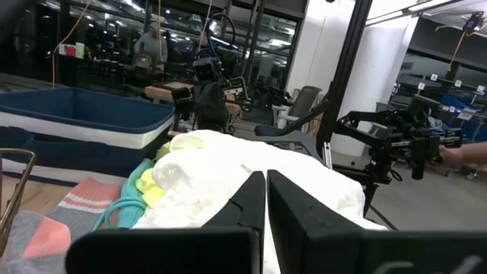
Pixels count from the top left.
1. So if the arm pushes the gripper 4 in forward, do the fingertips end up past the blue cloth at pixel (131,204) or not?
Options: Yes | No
No
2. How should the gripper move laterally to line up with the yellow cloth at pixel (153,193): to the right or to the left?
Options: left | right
left
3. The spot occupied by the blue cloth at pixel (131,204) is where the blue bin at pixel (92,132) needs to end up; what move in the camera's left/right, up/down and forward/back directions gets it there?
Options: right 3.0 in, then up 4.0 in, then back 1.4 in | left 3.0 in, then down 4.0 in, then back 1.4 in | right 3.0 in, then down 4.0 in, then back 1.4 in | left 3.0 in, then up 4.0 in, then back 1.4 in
right 3.0 in, then down 4.0 in, then back 1.4 in
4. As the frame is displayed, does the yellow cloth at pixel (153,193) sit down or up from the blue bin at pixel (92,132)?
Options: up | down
down
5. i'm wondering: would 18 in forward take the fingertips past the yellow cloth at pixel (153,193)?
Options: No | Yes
Yes
